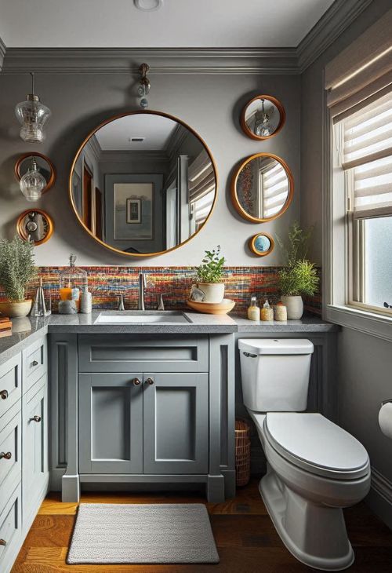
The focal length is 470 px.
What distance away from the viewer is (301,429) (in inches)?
80.4

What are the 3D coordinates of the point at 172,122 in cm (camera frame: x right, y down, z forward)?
(-15, -103, 295)

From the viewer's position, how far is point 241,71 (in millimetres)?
2984

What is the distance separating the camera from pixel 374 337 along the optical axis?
87.0 inches

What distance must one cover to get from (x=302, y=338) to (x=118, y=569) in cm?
142

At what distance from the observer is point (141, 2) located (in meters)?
2.39

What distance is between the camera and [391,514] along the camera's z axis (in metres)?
2.11

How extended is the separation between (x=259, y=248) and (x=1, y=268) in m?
1.56

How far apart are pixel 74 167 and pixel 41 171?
0.67ft

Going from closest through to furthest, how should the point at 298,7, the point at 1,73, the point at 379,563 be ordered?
the point at 379,563, the point at 298,7, the point at 1,73

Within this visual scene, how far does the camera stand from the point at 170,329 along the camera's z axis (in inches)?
92.4

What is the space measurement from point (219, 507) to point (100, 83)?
2.56 metres

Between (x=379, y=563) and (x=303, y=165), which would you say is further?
(x=303, y=165)

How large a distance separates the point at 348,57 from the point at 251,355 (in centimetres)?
157

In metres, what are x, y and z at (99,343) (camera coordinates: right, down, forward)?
(-0.49, 0.29, 2.39)

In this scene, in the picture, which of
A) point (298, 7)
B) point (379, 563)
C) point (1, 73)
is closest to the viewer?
point (379, 563)

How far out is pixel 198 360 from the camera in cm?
240

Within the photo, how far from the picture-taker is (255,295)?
304 centimetres

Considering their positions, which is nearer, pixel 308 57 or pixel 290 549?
pixel 290 549

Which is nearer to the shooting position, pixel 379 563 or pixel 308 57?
pixel 379 563

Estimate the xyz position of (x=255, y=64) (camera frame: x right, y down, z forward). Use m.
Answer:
(0.38, -1.41, 2.97)

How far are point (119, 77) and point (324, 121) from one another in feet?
4.27

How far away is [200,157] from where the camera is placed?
297 cm
